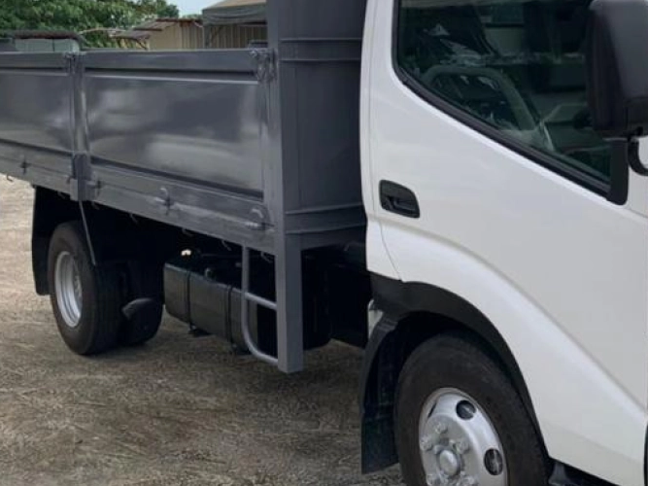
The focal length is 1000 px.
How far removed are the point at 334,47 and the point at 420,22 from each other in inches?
19.1

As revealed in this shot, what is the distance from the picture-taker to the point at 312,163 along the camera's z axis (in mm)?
3842

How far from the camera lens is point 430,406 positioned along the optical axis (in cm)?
349

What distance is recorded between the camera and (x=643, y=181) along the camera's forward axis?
2.54 meters

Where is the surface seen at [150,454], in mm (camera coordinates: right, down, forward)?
(-792, 971, 4828)

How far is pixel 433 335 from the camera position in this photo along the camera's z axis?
354cm

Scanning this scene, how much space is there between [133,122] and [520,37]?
7.92 ft

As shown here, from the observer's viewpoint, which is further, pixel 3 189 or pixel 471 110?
pixel 3 189

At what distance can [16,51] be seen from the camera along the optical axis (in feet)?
22.4

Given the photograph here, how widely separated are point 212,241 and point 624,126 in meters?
3.22

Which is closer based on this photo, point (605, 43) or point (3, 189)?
point (605, 43)

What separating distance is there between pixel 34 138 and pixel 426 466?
3636mm

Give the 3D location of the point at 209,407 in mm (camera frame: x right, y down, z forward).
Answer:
(-588, 855, 5404)

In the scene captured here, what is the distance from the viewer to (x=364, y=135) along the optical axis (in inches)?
142

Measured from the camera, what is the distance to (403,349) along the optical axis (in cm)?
373

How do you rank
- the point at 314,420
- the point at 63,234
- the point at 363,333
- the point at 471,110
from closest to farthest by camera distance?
the point at 471,110 < the point at 363,333 < the point at 314,420 < the point at 63,234

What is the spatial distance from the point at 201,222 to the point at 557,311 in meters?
2.01

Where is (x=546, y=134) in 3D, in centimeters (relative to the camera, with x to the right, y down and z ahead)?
(66, -32, 292)

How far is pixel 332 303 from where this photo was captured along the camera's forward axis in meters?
4.26

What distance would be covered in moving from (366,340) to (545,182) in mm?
1558

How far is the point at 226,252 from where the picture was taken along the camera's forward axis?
5.16 m

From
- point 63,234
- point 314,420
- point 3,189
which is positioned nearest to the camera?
point 314,420

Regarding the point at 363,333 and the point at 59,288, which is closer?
the point at 363,333
